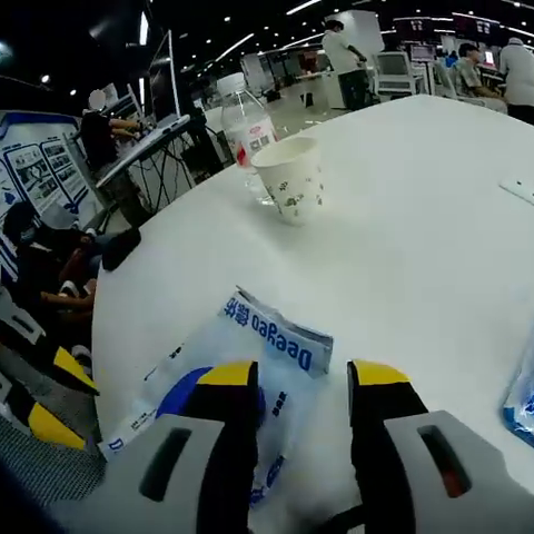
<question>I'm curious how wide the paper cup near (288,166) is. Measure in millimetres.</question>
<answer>54 millimetres</answer>
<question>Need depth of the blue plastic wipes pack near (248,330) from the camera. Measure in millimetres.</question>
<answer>168 millimetres</answer>
